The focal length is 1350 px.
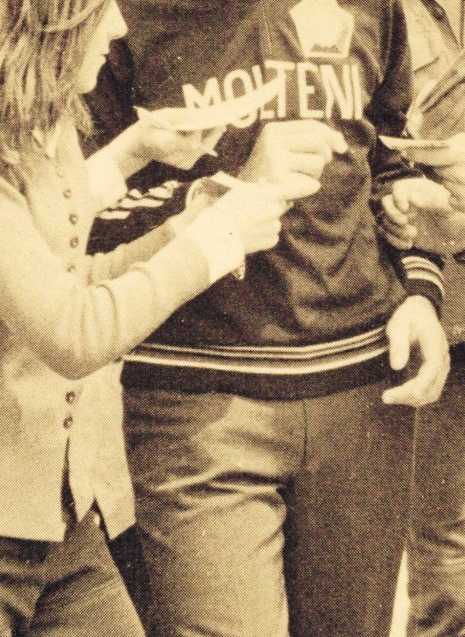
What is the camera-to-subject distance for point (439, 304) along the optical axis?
6.57 ft

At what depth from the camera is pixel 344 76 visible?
1.90 meters

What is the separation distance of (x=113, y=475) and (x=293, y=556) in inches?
11.0

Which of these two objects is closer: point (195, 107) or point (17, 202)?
point (17, 202)

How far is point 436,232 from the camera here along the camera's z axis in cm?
204

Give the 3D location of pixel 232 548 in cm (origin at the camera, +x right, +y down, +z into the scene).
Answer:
(0, 30, 182)

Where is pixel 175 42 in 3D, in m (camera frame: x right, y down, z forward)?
(-0.08, -0.39, 1.87)

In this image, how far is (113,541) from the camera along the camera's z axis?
213 centimetres

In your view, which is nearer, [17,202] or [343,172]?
[17,202]

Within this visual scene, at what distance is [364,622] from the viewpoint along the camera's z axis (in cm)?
194

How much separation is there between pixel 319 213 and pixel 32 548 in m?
0.62

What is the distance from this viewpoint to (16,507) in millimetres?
1533

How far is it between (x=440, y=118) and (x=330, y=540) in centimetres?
65

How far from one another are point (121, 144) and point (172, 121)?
86 mm

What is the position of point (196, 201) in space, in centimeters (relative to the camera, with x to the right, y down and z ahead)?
(-5, -15, 175)

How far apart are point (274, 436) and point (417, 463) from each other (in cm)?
42

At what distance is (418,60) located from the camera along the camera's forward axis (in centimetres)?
210

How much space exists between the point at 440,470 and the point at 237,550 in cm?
48

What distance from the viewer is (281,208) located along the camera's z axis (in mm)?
1694

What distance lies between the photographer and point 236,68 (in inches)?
74.0

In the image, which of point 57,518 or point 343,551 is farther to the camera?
point 343,551
